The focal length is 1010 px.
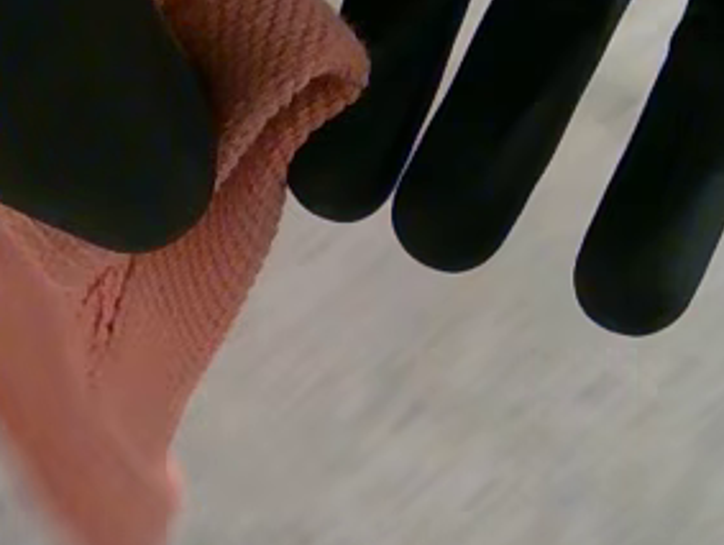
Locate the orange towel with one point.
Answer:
(200, 55)

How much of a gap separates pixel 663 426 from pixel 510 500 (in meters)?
0.084

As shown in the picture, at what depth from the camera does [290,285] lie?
0.509 m

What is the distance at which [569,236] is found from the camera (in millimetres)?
517

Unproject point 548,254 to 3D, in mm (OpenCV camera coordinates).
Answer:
(94, -9, 515)

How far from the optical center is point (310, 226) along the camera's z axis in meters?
0.518

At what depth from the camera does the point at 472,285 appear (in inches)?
20.12

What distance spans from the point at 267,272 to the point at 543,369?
0.479 feet

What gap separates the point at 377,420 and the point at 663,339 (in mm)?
148

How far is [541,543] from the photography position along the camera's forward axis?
1.589 feet

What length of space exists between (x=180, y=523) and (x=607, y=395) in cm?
21.8

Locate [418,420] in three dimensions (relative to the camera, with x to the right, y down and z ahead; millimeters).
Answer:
(27, 73, 496)

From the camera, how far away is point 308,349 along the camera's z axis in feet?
1.648

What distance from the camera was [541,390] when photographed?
0.500 meters

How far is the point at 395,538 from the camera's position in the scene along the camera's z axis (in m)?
0.483
